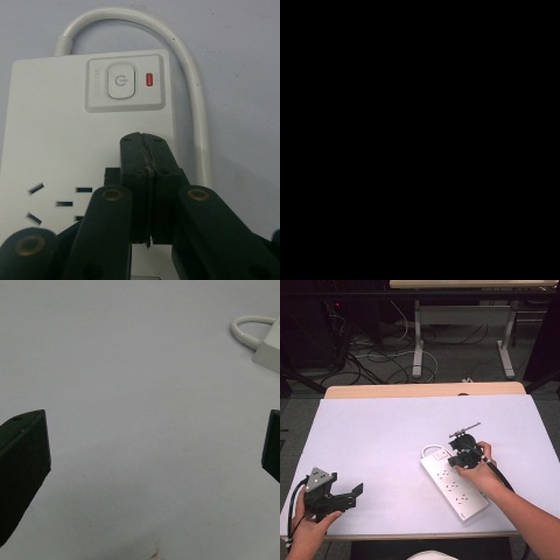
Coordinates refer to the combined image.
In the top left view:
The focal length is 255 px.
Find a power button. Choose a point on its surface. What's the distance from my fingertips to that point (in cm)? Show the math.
Where the fingertips would meet: pixel (138, 154), depth ≈ 11.2 cm
Power button: pixel (119, 82), depth ≈ 12.4 cm
Forward = object depth − fingertip depth = 12.4 − 11.2 = 1.2 cm
Right of the fingertips ≈ -0.8 cm
Down from the fingertips ≈ -3.5 cm
Total distance = √(forward² + right² + down²) = √(1.2² + (-0.8)² + (-3.5)²) = 3.8 cm
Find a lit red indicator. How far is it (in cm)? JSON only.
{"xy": [149, 77], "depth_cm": 12.3}
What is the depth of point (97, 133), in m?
0.122
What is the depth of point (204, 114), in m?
0.132
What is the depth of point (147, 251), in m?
0.103
